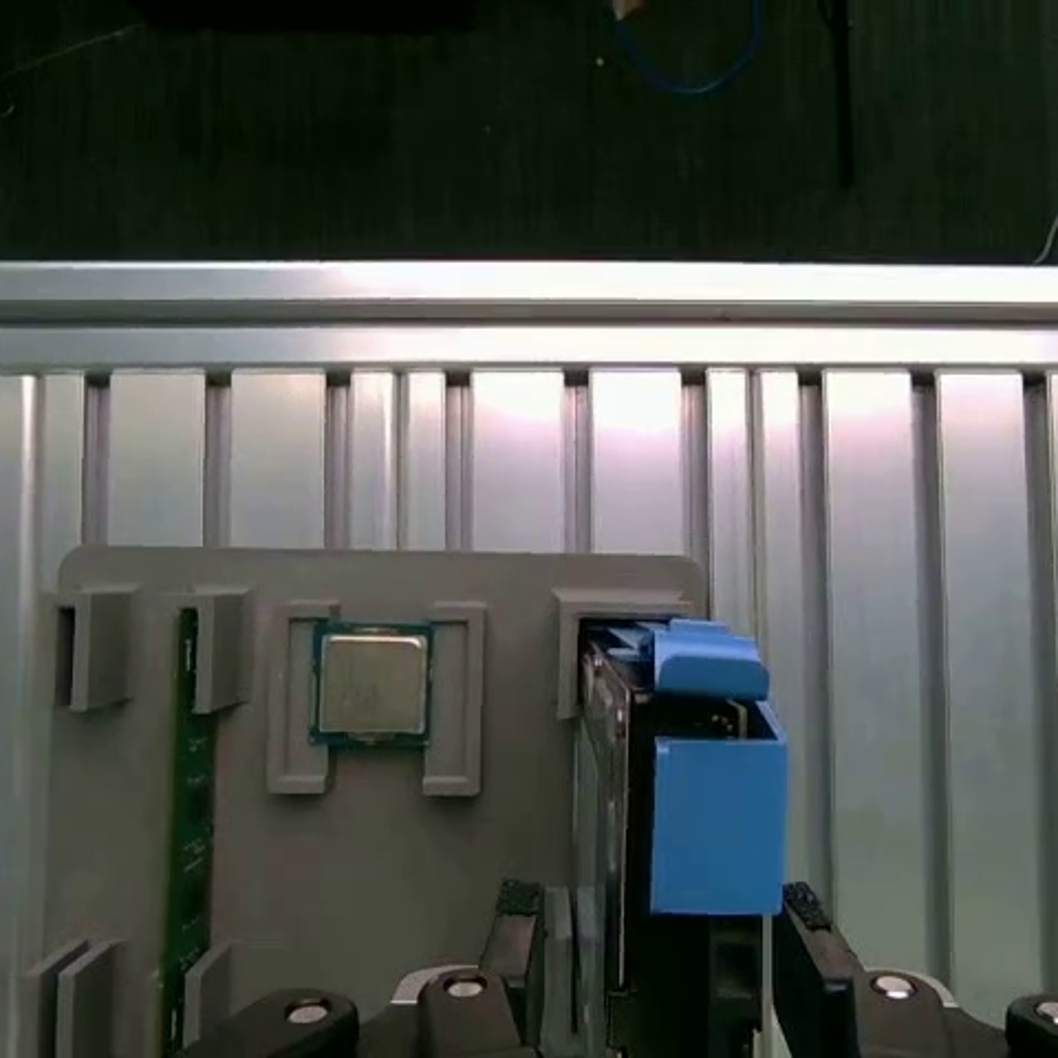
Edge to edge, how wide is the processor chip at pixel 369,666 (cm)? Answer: My estimate is 3.3 cm.
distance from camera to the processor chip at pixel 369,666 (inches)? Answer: Estimated at 10.4 in.
